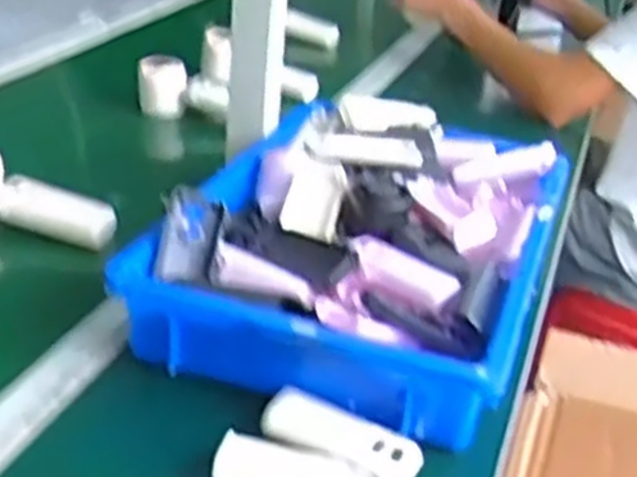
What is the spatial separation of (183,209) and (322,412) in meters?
0.195

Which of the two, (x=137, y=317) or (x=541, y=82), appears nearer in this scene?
(x=137, y=317)

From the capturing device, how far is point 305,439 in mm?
634

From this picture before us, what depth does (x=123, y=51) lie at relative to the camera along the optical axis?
1.618 meters

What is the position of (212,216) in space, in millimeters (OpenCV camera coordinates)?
(-81, -17, 729)

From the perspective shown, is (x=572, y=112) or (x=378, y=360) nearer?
(x=378, y=360)

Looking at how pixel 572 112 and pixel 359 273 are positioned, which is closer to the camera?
pixel 359 273

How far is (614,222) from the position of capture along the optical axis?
1393 millimetres

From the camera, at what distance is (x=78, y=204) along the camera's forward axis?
0.872 meters

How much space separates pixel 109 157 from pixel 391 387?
45.89 inches

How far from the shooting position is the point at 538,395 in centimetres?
73.3

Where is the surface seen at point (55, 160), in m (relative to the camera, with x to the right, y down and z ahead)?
(-0.464, -0.137, 1.697)

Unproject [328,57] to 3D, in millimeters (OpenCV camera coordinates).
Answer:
(16, -285, 1481)

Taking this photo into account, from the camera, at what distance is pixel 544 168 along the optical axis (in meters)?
0.930

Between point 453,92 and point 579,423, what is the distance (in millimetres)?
1073

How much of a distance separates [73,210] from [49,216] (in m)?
0.021

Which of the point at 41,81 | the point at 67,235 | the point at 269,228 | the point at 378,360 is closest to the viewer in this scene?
the point at 378,360

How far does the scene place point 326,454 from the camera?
0.625m

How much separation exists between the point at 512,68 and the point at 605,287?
36.5 cm

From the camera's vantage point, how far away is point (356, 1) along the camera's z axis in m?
2.862

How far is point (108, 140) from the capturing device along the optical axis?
1689 mm

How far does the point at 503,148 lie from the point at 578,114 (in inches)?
16.34

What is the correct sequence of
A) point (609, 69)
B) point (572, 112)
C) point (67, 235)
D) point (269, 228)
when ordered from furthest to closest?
point (572, 112), point (609, 69), point (67, 235), point (269, 228)
